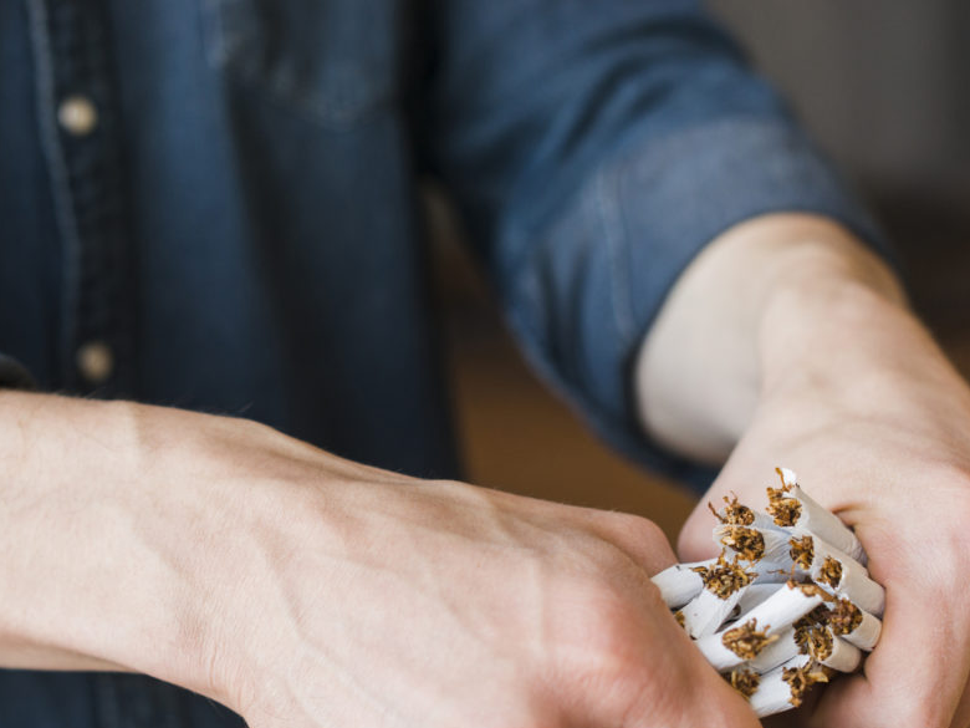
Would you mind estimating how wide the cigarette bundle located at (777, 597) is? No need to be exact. 5 centimetres, roughly.
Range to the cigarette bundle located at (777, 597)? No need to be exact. Roughly 40 centimetres from the viewpoint.
